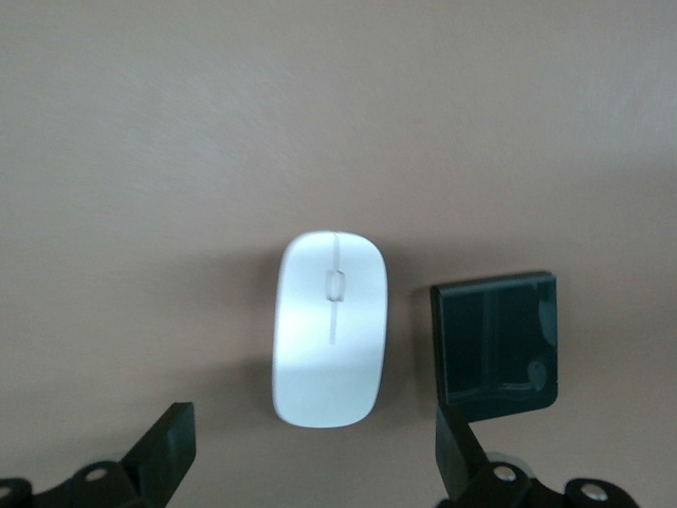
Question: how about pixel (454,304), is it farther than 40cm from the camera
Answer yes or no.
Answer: no

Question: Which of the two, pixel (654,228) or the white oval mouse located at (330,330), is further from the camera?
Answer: pixel (654,228)

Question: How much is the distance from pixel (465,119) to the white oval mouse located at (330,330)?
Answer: 14.1cm

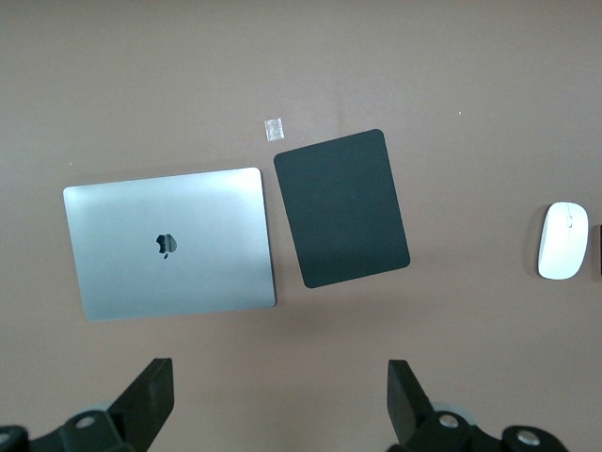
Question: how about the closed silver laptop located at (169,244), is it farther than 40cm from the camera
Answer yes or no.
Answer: yes

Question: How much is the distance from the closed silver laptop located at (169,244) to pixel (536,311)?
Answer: 56.5cm

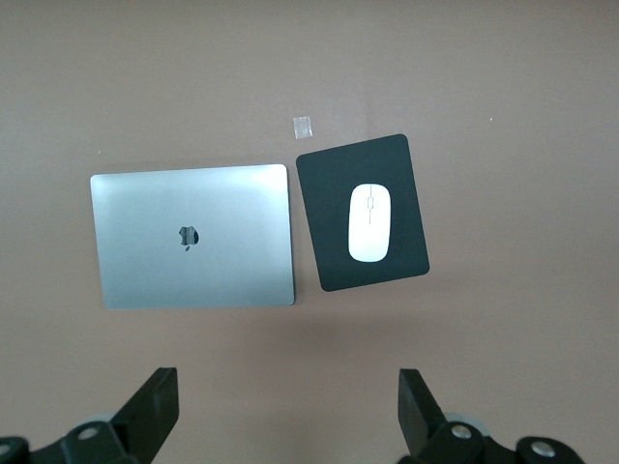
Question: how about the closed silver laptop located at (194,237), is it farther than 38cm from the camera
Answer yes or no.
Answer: yes

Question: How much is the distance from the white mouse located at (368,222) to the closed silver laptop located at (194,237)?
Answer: 25.9cm

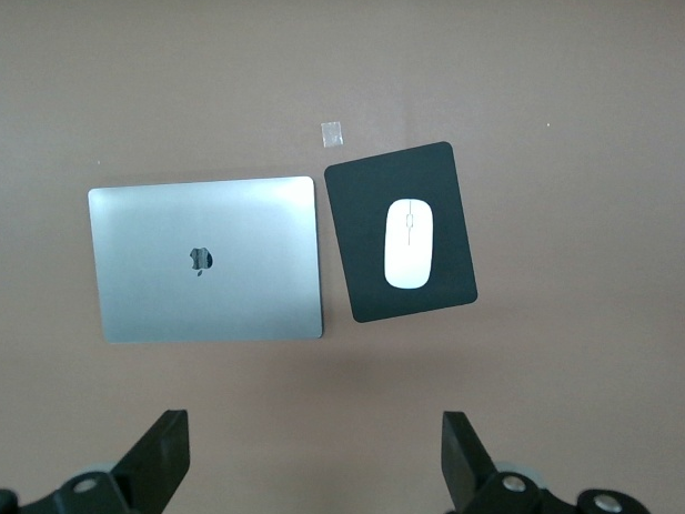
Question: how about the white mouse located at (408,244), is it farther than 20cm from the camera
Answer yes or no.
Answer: yes

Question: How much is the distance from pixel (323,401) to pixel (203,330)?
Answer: 18.9cm

